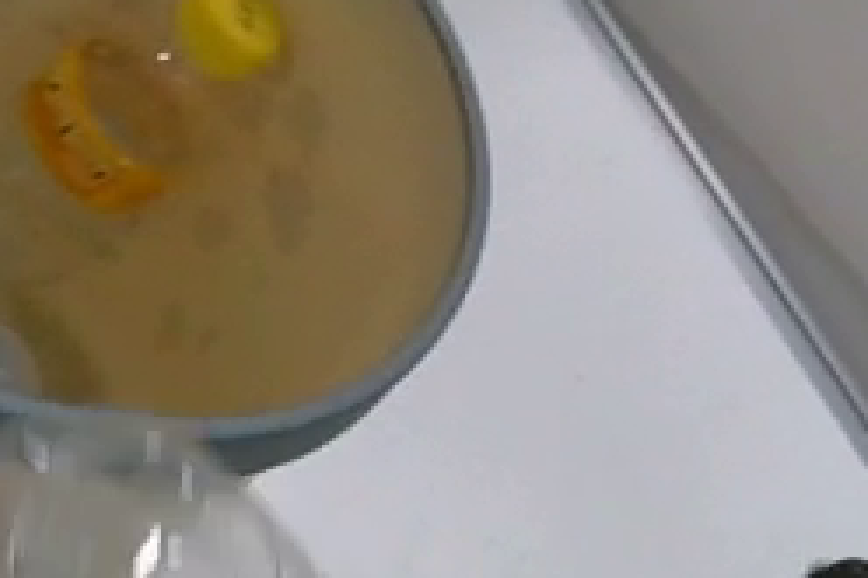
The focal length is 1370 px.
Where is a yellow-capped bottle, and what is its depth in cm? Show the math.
Position in the image: (120, 110)
Edge pixels: (113, 36), (209, 138)
Size in the image = √((209 − 113)² + (138 − 36)²) = 140 px
True size ≈ 5.0 cm
Distance = focal length × true size ÷ size in the image = 1370 × 5.0 ÷ 140 = 48.9 cm
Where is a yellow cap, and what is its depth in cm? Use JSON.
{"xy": [229, 22], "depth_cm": 46.2}
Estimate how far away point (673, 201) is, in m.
0.87
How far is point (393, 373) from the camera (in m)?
0.35
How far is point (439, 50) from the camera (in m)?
0.42
